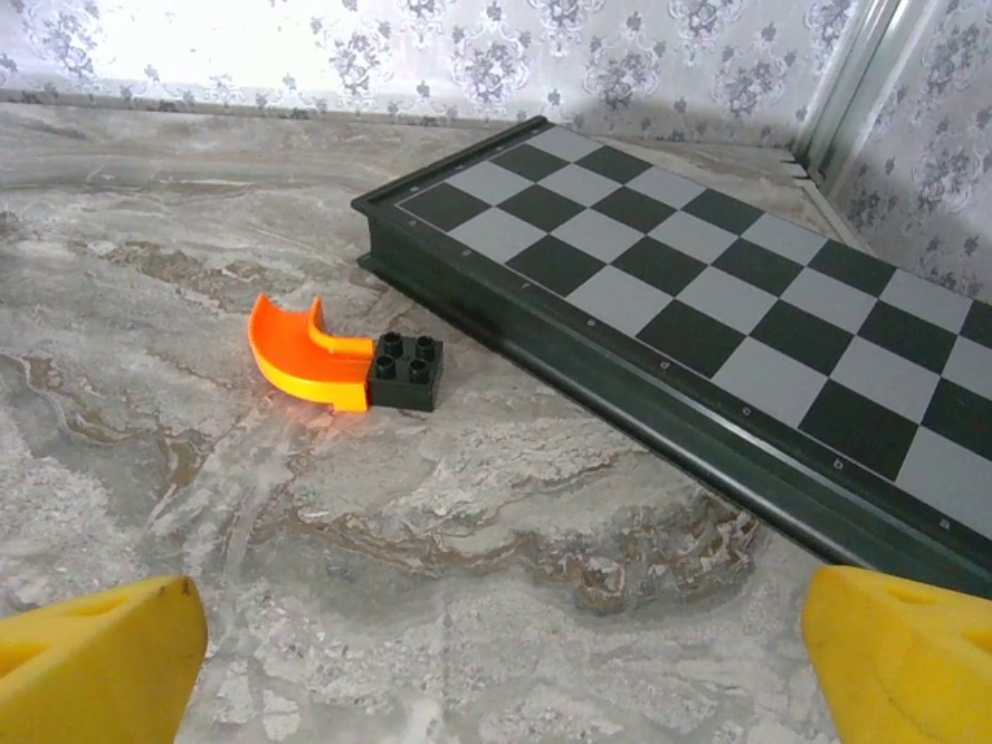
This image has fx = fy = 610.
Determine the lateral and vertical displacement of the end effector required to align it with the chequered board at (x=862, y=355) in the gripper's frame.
17.1 cm right and 4.2 cm down
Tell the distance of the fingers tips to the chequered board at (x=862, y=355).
25.9 cm
